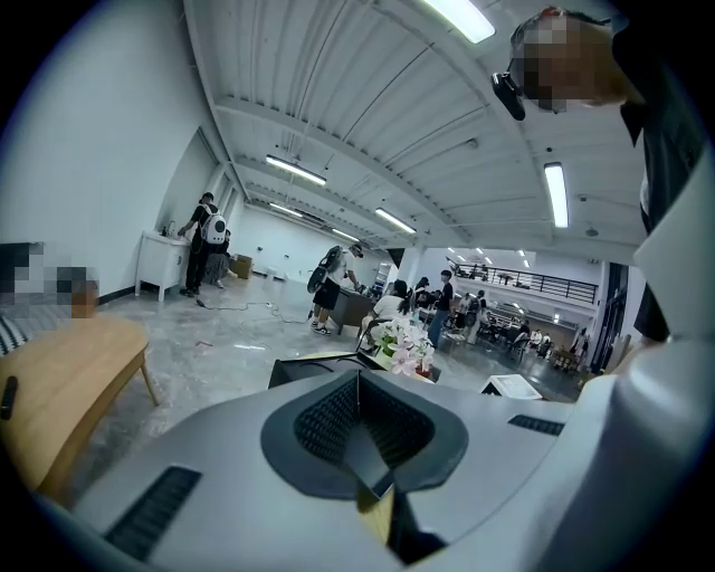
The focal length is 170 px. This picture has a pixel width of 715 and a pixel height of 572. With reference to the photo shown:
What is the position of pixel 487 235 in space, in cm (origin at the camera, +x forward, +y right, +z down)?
(323.6, 306.3, -125.8)

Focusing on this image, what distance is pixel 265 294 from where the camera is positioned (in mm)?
3705

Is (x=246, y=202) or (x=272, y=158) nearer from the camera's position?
(x=272, y=158)

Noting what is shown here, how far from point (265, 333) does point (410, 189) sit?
10.682 feet

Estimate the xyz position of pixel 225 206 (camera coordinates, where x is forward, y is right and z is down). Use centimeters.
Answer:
(354.7, -342.3, -219.8)

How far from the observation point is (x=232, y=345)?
144.7cm

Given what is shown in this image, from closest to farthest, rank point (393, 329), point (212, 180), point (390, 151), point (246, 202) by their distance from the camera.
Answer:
1. point (393, 329)
2. point (390, 151)
3. point (212, 180)
4. point (246, 202)

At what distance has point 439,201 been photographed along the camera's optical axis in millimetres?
2868

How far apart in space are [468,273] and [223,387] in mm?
5851

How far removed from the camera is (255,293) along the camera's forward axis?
3503mm

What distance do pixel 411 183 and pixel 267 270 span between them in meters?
4.539

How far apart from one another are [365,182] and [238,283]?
12.389 feet

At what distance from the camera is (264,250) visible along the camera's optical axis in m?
4.837

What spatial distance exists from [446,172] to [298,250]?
14.098 ft

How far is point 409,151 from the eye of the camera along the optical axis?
75.01 inches

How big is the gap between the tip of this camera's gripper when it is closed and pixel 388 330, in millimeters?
444

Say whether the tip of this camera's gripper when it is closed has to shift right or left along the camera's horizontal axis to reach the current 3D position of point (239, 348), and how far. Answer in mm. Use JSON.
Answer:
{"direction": "left", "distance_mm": 1176}

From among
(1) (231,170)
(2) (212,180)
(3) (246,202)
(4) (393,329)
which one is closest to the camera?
(4) (393,329)

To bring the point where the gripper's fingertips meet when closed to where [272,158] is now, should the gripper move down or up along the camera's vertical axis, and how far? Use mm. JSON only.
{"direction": "up", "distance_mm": 2325}

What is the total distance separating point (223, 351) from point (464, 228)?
189.42 inches

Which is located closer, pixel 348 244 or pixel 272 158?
pixel 272 158

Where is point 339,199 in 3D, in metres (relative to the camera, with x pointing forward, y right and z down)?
(4.031, -0.414, -2.313)

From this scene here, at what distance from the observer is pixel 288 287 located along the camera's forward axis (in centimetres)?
380.7

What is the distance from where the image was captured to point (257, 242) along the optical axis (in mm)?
4784

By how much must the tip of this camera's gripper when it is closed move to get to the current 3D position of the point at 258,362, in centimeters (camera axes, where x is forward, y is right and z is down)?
(127.6, -90.9, 63.1)

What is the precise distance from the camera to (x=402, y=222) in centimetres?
372.6

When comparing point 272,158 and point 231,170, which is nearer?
point 272,158
